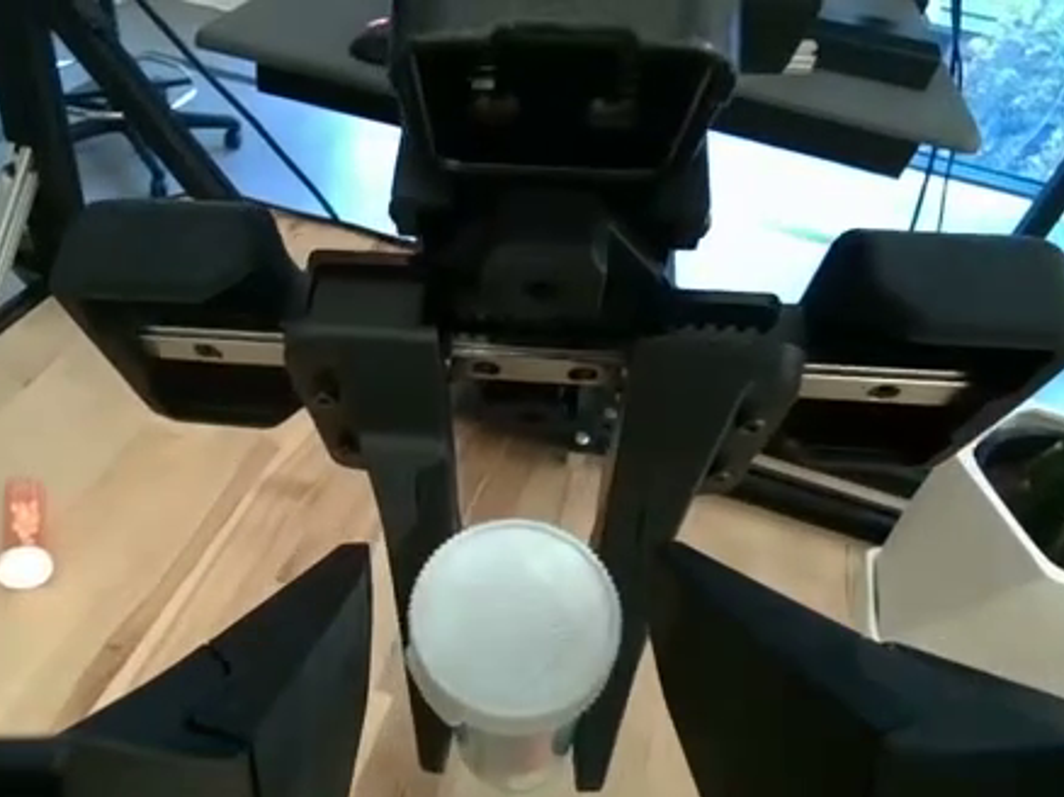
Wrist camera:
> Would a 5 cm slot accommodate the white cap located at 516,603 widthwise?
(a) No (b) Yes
(b)
